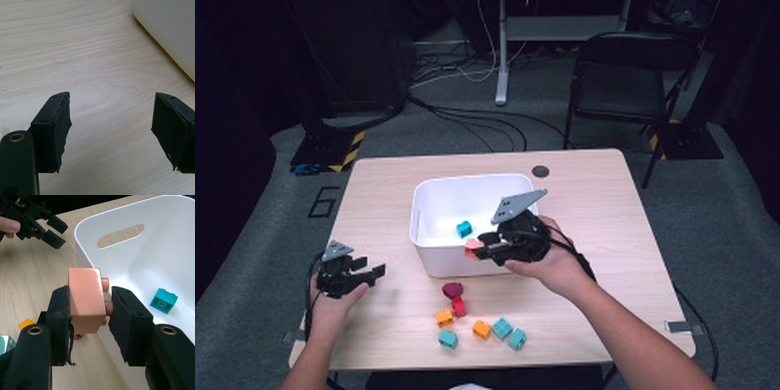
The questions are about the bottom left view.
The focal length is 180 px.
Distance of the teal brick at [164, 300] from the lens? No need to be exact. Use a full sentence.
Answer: The range from the camera to the teal brick at [164, 300] is 28 cm.
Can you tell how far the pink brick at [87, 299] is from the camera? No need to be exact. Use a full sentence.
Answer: The pink brick at [87, 299] appears at a camera distance of 10 cm.
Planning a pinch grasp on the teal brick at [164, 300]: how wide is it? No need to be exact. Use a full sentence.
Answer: The teal brick at [164, 300] is roughly 3 cm across.
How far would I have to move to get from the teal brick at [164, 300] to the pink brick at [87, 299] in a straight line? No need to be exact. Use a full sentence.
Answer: Going straight from the teal brick at [164, 300] to the pink brick at [87, 299] covers 23 cm.
